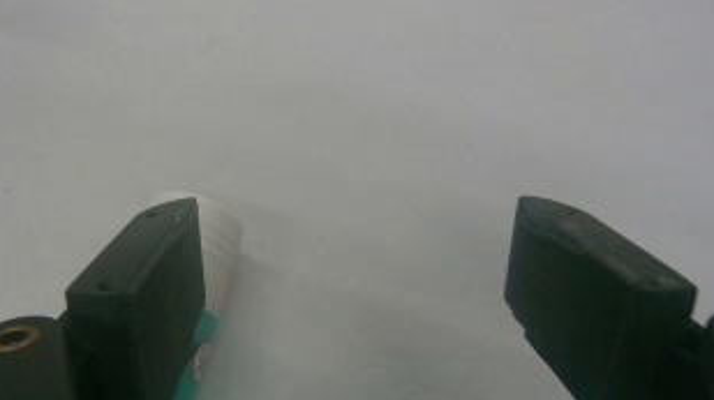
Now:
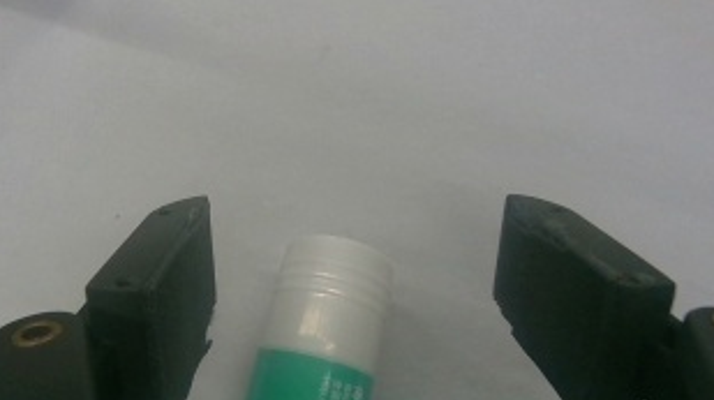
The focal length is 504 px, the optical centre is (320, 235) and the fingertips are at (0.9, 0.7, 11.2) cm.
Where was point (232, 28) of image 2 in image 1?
[126, 24]
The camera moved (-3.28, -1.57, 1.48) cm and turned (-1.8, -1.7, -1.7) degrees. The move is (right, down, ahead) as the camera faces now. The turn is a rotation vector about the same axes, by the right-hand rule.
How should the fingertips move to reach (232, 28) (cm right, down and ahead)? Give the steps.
In image 1: (126, 24)
Lens distortion: small
Without the rotation = (126, 24) rotated by (1.8, 1.7, 1.7) degrees = (147, 2)
Shift in x = 147 − 232 = -85 px
Pixels from centre = 147 − 320 = -173 px
Depth = (focal length × move right − pixels from centre × move ahead) / shift = (504 × (-3.28) − (-173) × 1.48) / (-85) = (-1653.12 − (-256.04)) / (-85) = -1397.08 / (-85) = 16.4 cm
Right of the camera = (x − centre x) × depth / focal length = (232 − 320) × 16.4 / 504 = -2.9 cm
Down from the camera = (y − centre y) × depth / focal length = (28 − 235) × 16.4 / 504 = -6.7 cm
From the fingertips = (right, down, depth) − fingertips = (-2.9, -6.7, 16.4) − (0.9, 0.7, 11.2) = (-3.8, -7.4, 5.2) cm
Is that point where the fingertips would close? no
